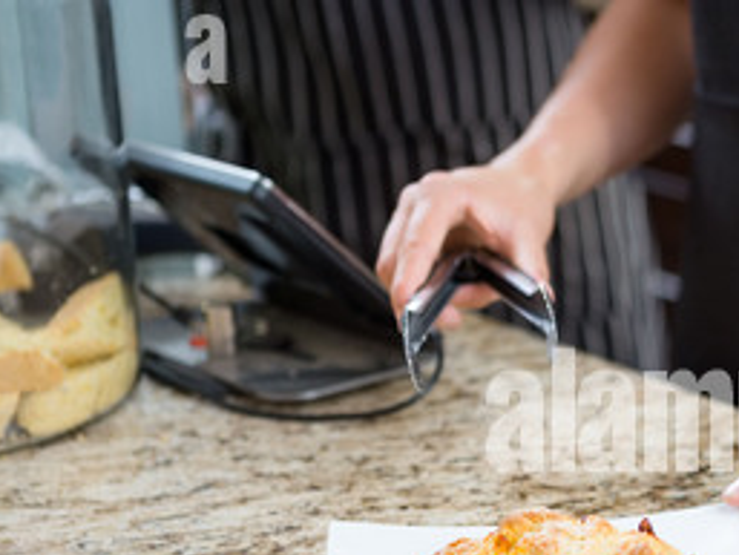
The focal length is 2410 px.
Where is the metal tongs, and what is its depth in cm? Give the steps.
Location: (473, 274)
Edges: (404, 320), (550, 289)
Apparent span = sqrt((550 - 404)**2 + (320 - 289)**2) = 149 px
Real span ~ 8.1 cm
Depth = focal length * real span / apparent span = 2410 * 8.1 / 149 = 131.0 cm
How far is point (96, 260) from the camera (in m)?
1.345
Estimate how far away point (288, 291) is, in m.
1.486
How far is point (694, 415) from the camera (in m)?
1.359
